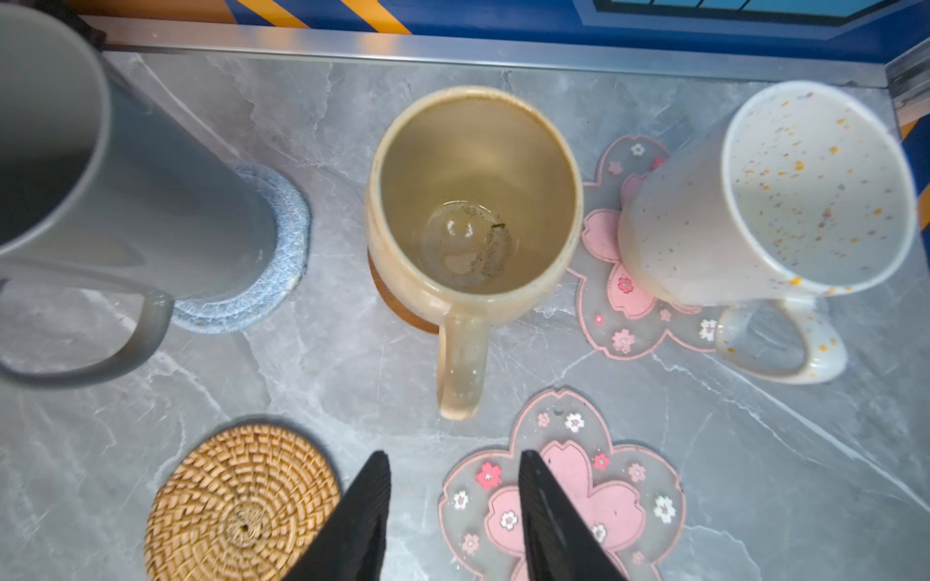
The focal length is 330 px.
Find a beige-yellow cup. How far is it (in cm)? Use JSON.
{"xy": [482, 240], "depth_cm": 21.4}
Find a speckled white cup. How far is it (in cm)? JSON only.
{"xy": [776, 214], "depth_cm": 19.2}
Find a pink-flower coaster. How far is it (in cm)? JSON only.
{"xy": [621, 485], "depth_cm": 20.8}
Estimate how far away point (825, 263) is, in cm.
15.9
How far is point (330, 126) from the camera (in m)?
0.232
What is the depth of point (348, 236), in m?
0.221
